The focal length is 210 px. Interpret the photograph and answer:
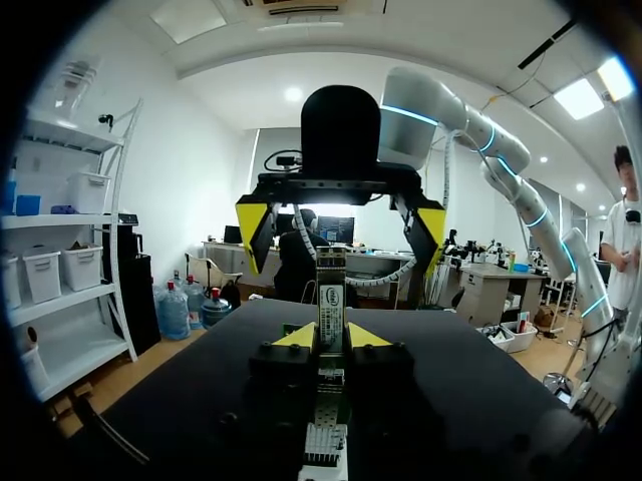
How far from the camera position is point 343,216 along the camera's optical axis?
2.747 meters

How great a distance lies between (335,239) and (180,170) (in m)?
2.133

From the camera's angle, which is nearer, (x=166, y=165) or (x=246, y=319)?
(x=246, y=319)

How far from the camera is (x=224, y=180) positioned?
9.157 ft

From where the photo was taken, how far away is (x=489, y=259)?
234.7 centimetres

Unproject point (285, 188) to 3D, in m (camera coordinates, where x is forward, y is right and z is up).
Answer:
(0.171, -0.039, 0.047)

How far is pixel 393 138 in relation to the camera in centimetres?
27.6

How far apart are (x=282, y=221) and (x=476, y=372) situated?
8.753 ft

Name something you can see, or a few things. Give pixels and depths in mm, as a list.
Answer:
- optical module (329,298): 106 mm

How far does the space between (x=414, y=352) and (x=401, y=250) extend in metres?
2.689

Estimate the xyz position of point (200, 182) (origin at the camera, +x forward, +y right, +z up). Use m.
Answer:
(2.231, -1.666, 0.792)

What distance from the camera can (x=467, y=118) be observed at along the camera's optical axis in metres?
0.270

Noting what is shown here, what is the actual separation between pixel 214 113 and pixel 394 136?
9.767ft

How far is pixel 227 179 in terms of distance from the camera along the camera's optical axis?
2860 mm

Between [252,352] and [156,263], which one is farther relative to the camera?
[156,263]

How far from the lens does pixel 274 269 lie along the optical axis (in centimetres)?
309.5

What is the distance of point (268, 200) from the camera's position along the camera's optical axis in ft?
0.402

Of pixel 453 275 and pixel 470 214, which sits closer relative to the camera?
pixel 453 275
